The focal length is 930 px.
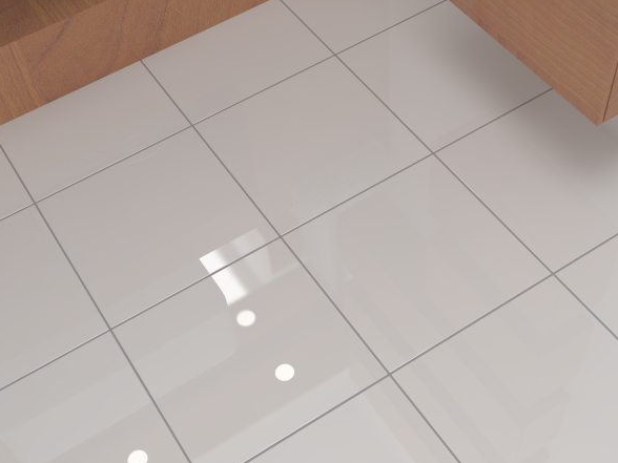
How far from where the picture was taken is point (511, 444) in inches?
54.1

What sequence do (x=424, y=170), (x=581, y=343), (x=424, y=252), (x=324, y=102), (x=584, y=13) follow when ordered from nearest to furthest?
1. (x=584, y=13)
2. (x=581, y=343)
3. (x=424, y=252)
4. (x=424, y=170)
5. (x=324, y=102)

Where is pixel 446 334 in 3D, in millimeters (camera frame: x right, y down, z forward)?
(221, 166, 1497)

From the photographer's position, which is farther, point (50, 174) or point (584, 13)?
point (50, 174)

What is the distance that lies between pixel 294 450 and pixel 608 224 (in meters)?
0.67

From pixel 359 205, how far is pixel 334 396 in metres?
0.38

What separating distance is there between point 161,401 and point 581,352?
26.2 inches

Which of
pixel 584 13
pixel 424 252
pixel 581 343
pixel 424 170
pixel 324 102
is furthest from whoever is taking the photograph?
pixel 324 102

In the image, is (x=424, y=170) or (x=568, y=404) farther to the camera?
(x=424, y=170)

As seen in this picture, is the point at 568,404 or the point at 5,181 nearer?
the point at 568,404

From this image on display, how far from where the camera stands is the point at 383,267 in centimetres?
159

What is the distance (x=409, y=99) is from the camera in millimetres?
1823

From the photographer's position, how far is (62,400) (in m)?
1.48

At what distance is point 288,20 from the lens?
1989 mm

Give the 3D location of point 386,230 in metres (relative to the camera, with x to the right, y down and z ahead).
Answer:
(0.14, 0.00, 1.63)

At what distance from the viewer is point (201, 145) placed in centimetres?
179

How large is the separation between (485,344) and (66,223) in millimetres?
779

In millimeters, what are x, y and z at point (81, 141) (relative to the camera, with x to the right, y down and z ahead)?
(-442, -175, 1821)

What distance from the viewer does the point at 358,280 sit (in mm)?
1574

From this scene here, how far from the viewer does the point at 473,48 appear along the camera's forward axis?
6.21 ft

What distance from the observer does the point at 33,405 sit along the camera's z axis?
148 cm

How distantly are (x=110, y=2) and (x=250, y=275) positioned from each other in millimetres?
628

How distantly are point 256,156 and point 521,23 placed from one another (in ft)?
1.78
